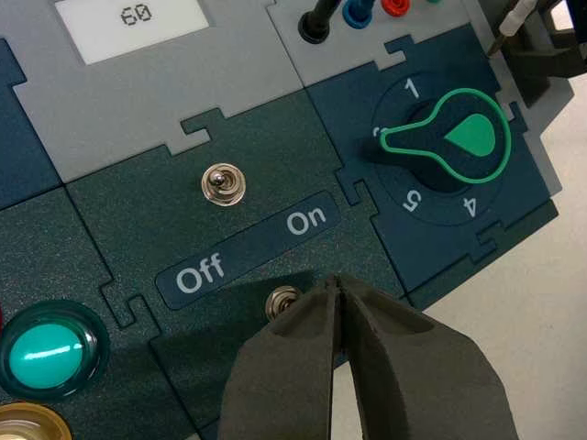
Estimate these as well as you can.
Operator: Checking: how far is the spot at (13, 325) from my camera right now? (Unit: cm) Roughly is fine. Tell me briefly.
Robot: The camera depth at the spot at (13, 325) is 13 cm.
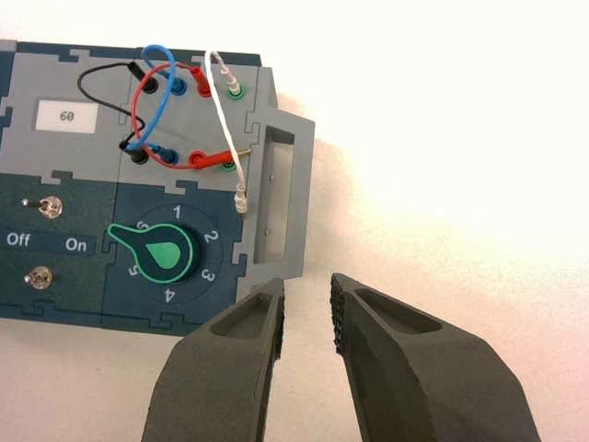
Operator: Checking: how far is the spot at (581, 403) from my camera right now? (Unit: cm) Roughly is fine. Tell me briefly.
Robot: The camera depth at the spot at (581, 403) is 35 cm.
